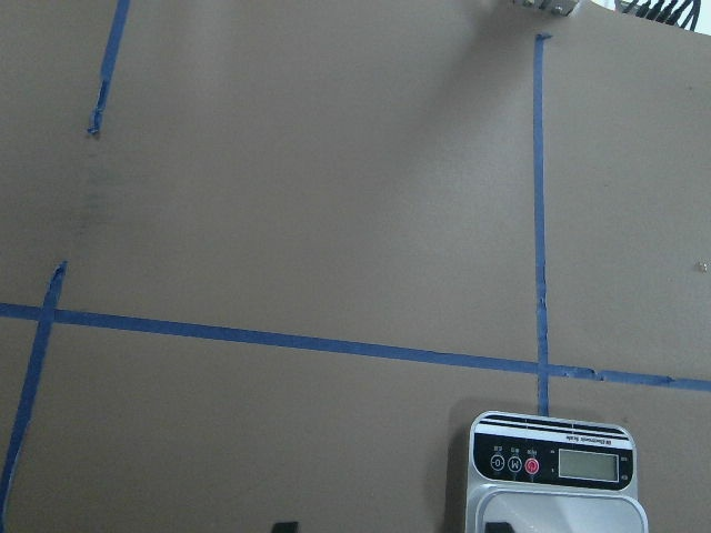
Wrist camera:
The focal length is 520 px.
Estimate depth: the spot at pixel (431,280).
That's 449 millimetres.
How far back from the lens is the spot at pixel (271,121)?
I'd say 453 millimetres.
Is distance camera to the spot at pixel (120,410) smaller than 300 millimetres? (yes/no)
No.
